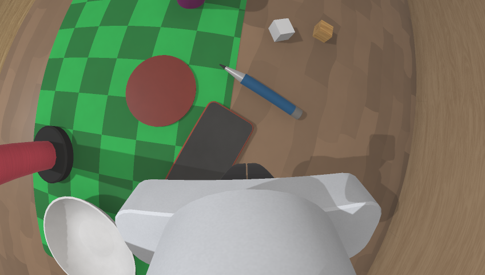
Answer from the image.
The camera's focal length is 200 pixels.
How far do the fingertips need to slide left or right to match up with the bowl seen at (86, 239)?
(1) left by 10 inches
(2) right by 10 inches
1
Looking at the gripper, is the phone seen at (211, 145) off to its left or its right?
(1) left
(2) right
1
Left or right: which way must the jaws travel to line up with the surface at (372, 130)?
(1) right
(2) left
1
